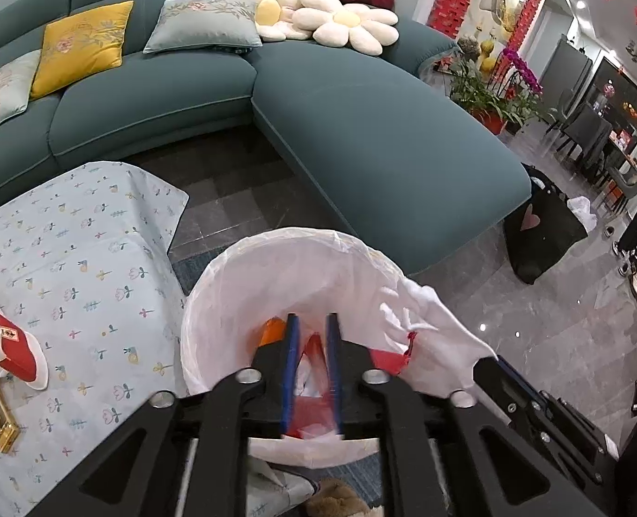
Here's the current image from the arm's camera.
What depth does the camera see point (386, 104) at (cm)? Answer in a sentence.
Point (386, 104) is at a depth of 69.7 centimetres.

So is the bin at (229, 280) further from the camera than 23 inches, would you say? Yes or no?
No.

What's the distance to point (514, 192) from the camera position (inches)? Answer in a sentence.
The camera sees point (514, 192) at a depth of 28.5 inches.

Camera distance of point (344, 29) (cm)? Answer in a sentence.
Point (344, 29) has a depth from the camera of 96.5 centimetres.

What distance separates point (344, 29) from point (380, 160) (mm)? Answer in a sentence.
The estimated distance from point (380, 160) to point (344, 29) is 910 millimetres.

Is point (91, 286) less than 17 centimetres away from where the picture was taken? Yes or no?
No.

